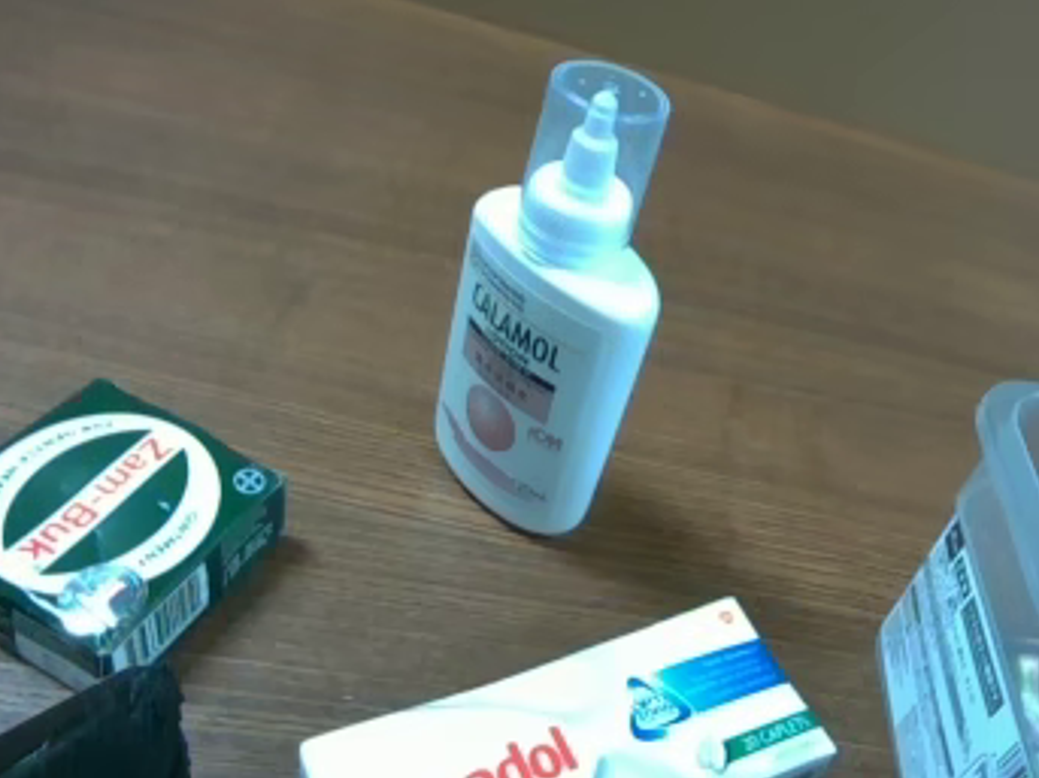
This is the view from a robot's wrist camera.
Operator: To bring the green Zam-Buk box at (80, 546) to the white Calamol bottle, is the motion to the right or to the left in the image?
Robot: right
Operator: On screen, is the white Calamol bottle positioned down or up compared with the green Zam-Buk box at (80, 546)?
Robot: up
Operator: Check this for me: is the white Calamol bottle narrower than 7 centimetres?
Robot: yes
